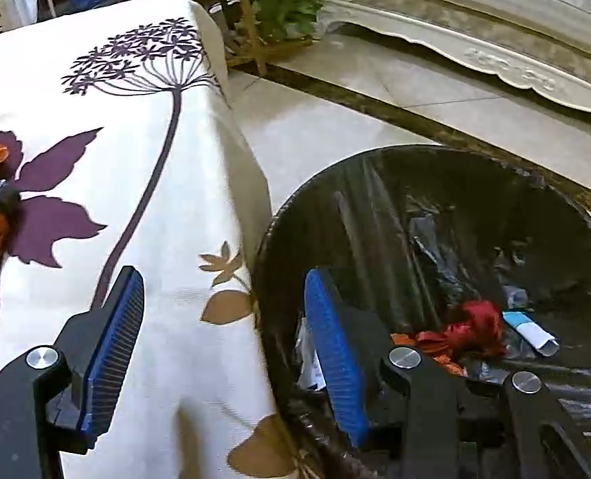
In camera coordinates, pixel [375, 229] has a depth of 325 mm.
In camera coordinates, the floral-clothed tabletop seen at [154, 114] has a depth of 229 mm.
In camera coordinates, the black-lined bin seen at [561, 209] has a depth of 299 mm.
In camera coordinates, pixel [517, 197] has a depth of 326 mm.
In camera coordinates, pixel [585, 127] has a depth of 1224 mm.
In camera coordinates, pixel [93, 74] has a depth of 265 mm.
